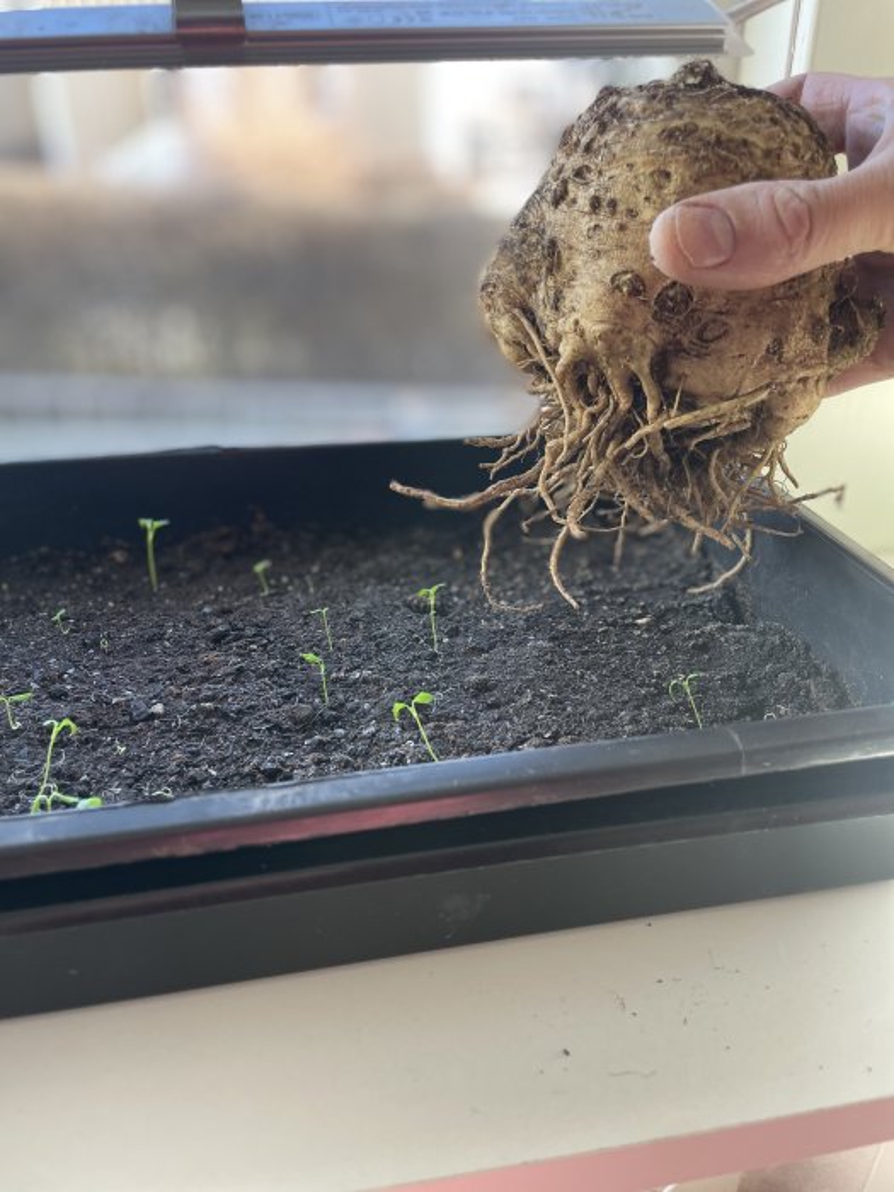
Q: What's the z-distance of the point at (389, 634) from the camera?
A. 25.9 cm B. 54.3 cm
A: B
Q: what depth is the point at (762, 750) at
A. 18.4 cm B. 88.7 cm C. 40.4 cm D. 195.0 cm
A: C
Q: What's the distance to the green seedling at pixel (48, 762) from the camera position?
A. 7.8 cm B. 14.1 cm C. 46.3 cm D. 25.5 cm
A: C
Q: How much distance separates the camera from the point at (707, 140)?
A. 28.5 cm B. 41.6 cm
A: B
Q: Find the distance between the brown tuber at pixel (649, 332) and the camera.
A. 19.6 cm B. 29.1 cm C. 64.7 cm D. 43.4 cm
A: D
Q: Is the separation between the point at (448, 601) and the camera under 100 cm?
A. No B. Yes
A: B
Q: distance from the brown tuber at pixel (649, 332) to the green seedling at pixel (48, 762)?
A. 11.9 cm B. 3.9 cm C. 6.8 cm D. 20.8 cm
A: D
